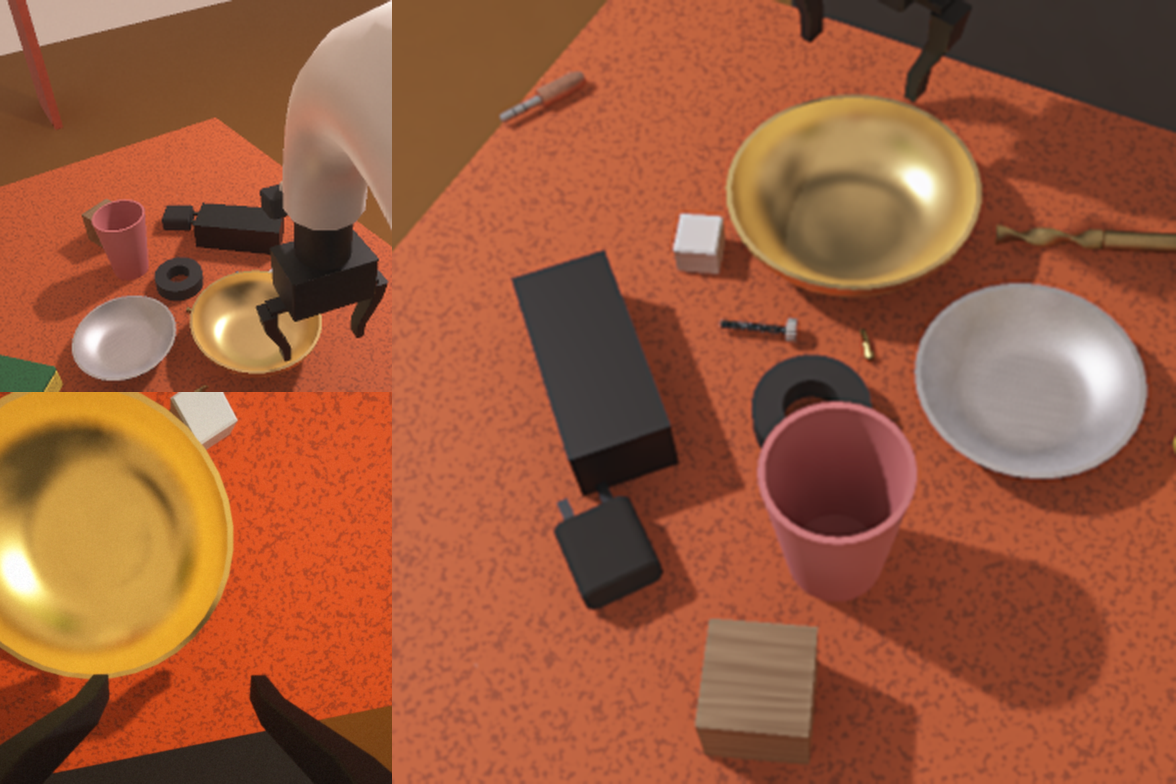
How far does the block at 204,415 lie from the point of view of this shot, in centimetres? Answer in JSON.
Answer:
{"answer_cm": 14.2}
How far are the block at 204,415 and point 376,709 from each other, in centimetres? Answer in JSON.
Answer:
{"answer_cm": 146.6}
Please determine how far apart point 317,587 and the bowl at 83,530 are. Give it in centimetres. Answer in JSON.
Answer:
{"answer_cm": 16.5}
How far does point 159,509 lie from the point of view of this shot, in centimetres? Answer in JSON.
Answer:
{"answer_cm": 16.5}
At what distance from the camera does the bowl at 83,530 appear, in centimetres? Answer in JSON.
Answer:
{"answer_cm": 16.3}
